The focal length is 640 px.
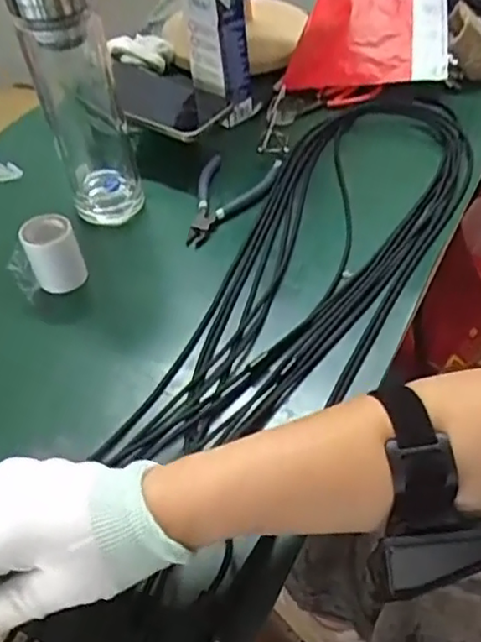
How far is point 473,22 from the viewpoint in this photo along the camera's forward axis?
734mm

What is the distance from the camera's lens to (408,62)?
737 mm

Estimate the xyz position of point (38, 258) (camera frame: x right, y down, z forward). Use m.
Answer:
(-0.163, -0.048, 0.550)

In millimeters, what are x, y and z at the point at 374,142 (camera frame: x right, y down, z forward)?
(143, -185, 693)

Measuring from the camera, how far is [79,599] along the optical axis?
0.30 metres

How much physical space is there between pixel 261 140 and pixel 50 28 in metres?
0.23

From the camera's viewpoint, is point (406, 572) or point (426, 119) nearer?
point (406, 572)

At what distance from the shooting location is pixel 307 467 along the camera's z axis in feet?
1.10

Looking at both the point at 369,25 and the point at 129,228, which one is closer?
the point at 129,228

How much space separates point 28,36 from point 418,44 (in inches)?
16.76

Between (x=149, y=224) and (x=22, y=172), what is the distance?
0.16 meters

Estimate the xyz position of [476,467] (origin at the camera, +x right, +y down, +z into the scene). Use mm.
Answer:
(127, 78, 329)

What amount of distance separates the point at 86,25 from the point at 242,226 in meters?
0.20

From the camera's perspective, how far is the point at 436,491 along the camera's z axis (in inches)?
12.88

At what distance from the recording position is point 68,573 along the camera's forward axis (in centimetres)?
29.7

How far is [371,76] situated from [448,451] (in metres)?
0.53

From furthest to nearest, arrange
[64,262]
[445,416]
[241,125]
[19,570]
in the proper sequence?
[241,125] > [64,262] > [445,416] > [19,570]

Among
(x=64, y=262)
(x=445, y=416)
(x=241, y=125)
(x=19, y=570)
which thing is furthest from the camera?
(x=241, y=125)

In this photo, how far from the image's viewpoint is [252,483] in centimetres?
32.8

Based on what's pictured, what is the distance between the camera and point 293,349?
1.604ft

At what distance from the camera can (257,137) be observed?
69.8 cm

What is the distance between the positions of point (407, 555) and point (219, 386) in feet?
0.64

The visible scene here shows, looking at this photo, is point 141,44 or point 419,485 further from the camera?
point 141,44
